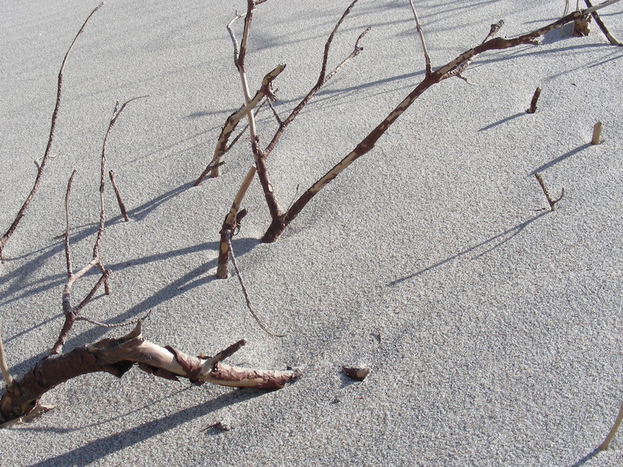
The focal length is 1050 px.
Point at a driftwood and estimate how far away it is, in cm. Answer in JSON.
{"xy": [121, 364], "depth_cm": 110.2}
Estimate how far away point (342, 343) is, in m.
1.224
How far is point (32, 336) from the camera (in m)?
1.289
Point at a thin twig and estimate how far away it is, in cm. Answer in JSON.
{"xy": [46, 153], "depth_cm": 128.8}
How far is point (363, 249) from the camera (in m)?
1.369
